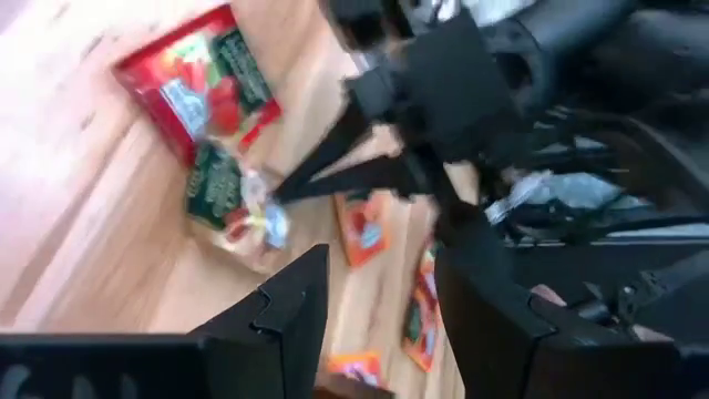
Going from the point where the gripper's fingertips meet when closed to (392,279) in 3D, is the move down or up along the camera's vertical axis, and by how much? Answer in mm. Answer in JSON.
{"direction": "down", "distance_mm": 51}

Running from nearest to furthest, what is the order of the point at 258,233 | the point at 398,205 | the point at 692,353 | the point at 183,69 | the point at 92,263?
the point at 692,353
the point at 92,263
the point at 183,69
the point at 258,233
the point at 398,205

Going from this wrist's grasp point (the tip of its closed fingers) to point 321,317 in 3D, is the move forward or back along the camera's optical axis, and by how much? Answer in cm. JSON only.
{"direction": "back", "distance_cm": 2.0}

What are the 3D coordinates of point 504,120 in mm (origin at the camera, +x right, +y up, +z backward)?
(56, 32, -137)

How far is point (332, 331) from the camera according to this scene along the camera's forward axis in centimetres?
25.1

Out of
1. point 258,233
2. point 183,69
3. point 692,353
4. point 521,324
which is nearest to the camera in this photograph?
point 692,353

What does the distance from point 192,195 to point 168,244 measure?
0.079ft

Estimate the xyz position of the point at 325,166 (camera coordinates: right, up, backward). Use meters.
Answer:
(-0.018, 0.020, -0.201)

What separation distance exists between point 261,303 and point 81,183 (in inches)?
4.27

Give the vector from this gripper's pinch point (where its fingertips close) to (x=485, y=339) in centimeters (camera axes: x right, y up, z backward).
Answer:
(1.7, -1.0, 3.4)

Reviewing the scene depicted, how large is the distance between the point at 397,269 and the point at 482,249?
0.532 feet

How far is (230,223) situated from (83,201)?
0.063 metres

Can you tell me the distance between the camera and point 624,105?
155 mm

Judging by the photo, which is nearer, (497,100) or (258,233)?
(497,100)

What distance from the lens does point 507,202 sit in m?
0.584

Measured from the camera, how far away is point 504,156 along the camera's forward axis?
0.479 ft

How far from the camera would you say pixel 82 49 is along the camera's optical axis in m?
0.134

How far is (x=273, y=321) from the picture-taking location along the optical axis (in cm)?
6.1

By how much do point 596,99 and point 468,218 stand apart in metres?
0.082

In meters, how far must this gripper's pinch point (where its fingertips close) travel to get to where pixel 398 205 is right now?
0.238

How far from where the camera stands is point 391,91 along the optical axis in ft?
0.578

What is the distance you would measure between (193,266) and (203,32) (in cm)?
11.3

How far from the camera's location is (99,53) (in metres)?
0.139

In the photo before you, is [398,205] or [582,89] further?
[398,205]

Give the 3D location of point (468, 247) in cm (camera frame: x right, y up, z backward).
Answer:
(5.6, -2.3, -18.2)

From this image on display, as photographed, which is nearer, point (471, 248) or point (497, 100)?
point (497, 100)

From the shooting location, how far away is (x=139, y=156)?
0.149 metres
